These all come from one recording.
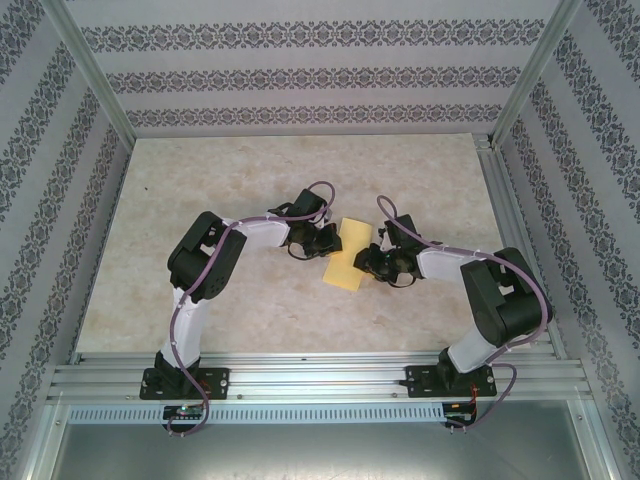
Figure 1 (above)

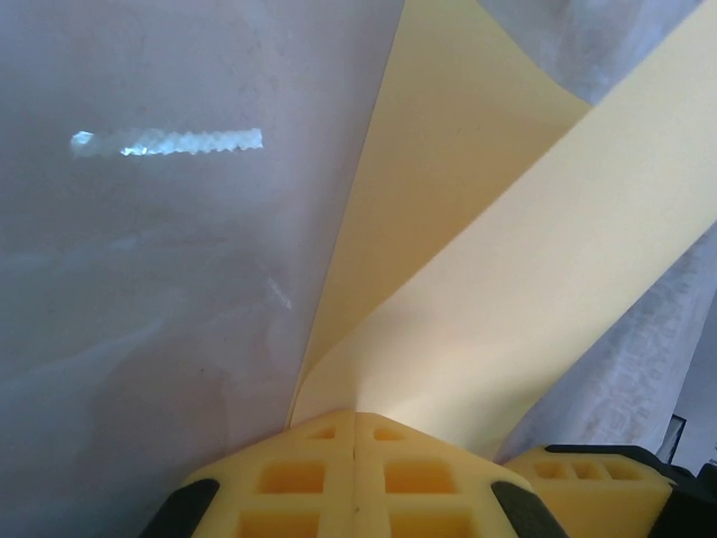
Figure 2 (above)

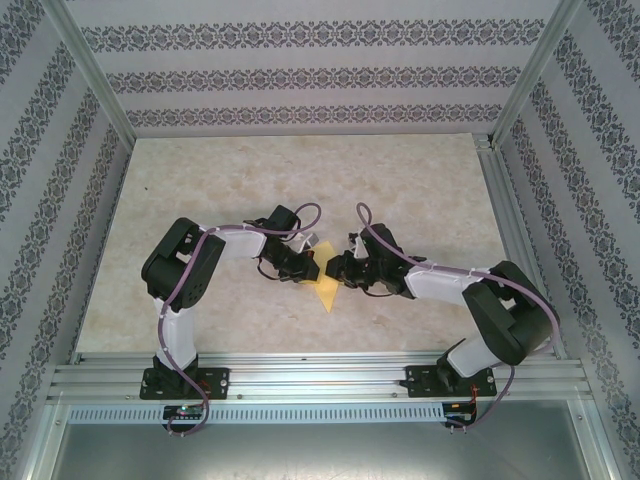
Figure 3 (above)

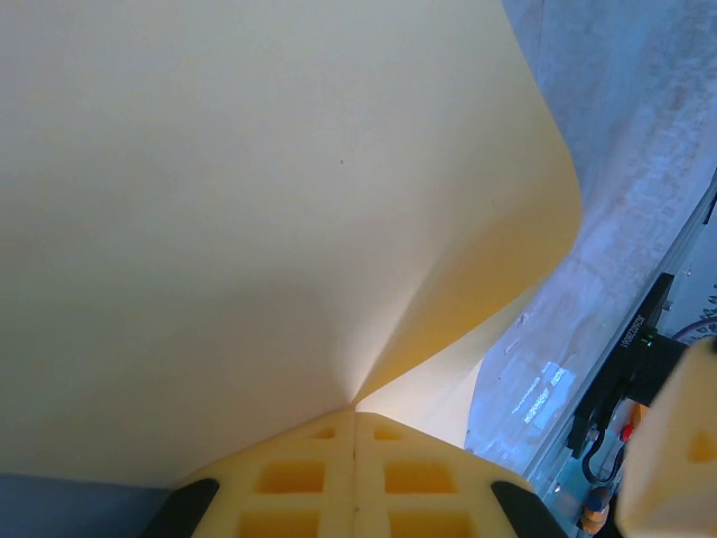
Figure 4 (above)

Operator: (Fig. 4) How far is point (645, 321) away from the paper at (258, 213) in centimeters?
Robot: 40.2 centimetres
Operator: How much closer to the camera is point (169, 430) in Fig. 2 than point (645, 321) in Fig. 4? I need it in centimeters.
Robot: 29.7 centimetres
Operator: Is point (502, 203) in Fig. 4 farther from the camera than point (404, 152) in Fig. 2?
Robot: yep
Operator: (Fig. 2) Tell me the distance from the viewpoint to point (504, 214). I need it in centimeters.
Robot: 10.7 centimetres
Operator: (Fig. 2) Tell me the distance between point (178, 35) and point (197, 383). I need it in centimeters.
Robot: 4.8 centimetres
